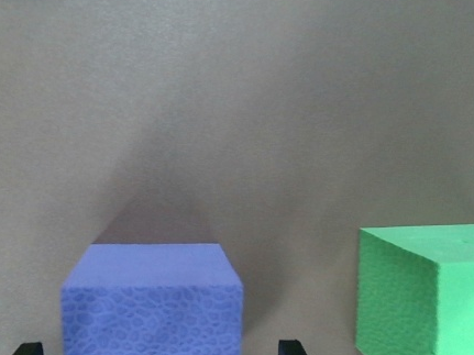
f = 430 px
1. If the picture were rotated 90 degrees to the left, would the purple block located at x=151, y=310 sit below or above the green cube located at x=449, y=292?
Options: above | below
below
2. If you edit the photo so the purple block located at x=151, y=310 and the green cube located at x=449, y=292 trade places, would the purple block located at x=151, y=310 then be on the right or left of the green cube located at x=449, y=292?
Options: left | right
right
